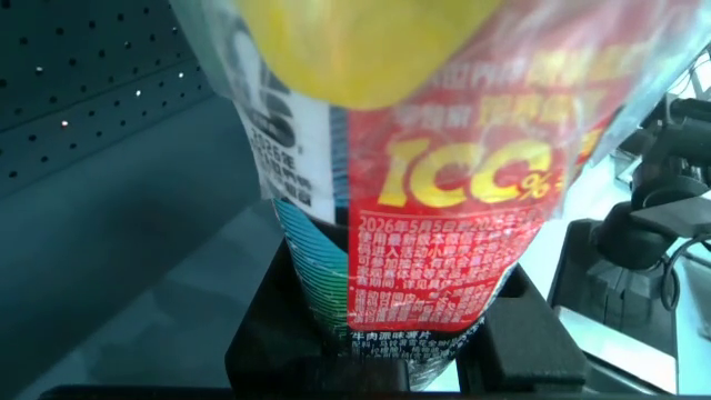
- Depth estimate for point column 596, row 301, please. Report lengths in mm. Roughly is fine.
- about 472 mm
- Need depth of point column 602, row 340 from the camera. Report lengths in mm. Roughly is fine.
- about 433 mm
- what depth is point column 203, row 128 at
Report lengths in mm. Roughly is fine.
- about 407 mm
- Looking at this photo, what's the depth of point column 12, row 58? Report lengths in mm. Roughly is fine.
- about 256 mm
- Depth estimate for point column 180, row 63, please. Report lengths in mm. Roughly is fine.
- about 380 mm
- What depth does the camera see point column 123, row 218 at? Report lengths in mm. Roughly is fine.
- about 314 mm
